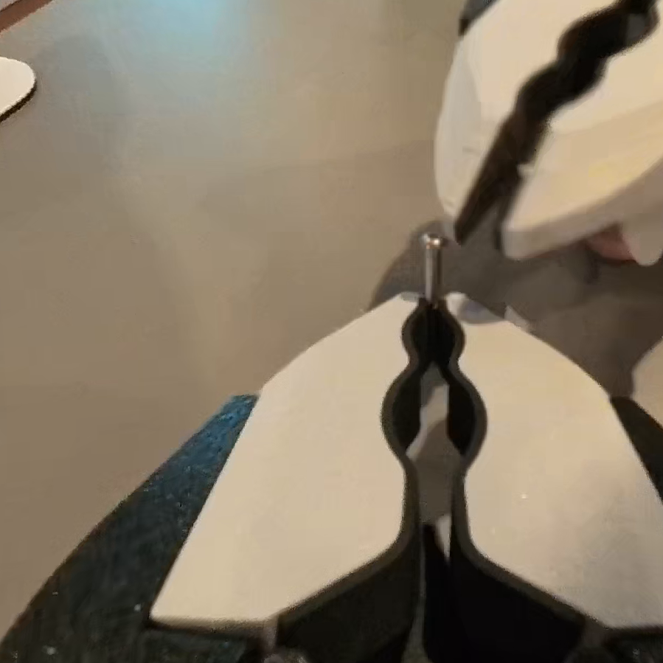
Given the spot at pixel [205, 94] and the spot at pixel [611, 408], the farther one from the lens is the spot at pixel [205, 94].
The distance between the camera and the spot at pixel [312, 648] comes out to 0.067 metres.
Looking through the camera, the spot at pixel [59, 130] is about 0.310 metres away.
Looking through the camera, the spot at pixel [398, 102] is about 0.297 metres away.
